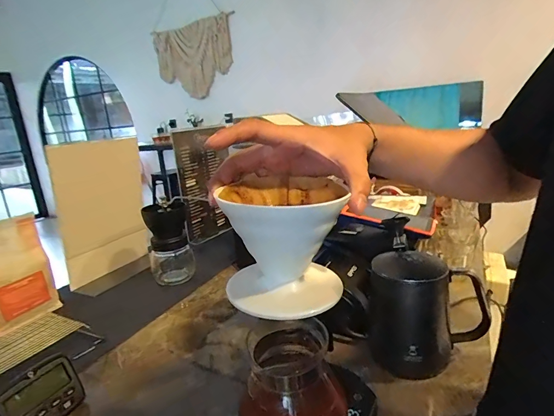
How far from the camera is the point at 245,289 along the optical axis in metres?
0.303

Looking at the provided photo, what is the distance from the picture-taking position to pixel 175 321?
58.0 centimetres

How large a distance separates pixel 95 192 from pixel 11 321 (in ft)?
1.890

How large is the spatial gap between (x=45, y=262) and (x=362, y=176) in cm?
63.9

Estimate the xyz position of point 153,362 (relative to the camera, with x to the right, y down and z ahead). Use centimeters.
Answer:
(-17.5, 21.9, 49.0)

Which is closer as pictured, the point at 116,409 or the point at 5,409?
the point at 5,409

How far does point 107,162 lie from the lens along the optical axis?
1032 millimetres

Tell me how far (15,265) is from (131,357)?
29.1 cm

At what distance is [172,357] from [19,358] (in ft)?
0.613

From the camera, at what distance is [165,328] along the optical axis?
1.846 ft

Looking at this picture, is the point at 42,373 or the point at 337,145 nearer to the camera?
the point at 337,145

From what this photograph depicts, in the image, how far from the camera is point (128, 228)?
4.320ft

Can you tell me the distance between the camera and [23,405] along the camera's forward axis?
1.227 feet

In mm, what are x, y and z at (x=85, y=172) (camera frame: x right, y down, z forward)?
(-556, -103, 1005)

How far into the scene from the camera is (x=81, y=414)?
0.410 metres

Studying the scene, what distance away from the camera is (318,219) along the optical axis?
256 mm

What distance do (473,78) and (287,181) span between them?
8.021 ft

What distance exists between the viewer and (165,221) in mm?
698

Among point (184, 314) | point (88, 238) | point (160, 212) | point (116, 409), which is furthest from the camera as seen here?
point (88, 238)

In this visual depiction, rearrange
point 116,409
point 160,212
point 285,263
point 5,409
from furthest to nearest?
point 160,212 → point 116,409 → point 5,409 → point 285,263

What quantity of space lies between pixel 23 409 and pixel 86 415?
66 mm

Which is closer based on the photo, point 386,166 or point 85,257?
point 386,166

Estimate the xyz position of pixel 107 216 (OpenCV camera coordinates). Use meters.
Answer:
(-0.595, 0.030, 1.210)
